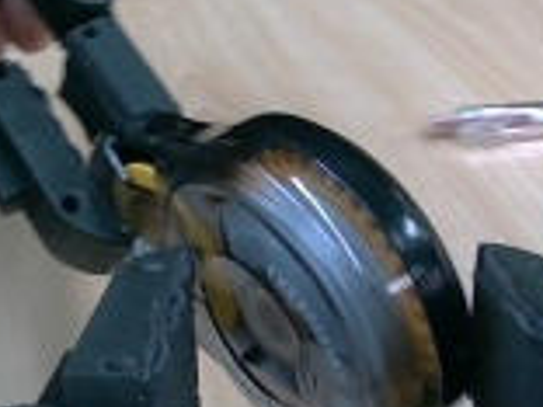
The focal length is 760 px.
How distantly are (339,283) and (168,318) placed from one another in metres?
0.020

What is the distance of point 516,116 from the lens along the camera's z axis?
0.286 m

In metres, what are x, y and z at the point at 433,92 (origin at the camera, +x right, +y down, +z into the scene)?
(0.067, -0.045, 0.316)

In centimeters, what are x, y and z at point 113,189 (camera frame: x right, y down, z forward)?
(-2.9, -0.2, 13.7)

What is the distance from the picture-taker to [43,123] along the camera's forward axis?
13.6 cm

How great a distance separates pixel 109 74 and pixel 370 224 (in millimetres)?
72

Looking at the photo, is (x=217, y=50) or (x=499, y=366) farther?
(x=217, y=50)

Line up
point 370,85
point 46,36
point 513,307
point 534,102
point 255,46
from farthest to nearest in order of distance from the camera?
point 255,46 → point 370,85 → point 534,102 → point 46,36 → point 513,307

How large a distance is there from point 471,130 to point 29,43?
178 millimetres

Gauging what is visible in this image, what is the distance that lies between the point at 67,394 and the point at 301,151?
41 millimetres

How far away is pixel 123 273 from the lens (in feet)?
0.305

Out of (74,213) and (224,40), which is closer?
(74,213)

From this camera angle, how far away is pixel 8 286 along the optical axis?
0.844 feet

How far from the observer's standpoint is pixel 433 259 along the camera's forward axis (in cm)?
9.1

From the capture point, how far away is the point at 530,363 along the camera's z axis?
82mm

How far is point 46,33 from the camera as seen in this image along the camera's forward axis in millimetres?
167

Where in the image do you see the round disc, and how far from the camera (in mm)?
(315, 300), 90 mm

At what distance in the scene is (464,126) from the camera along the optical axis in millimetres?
291
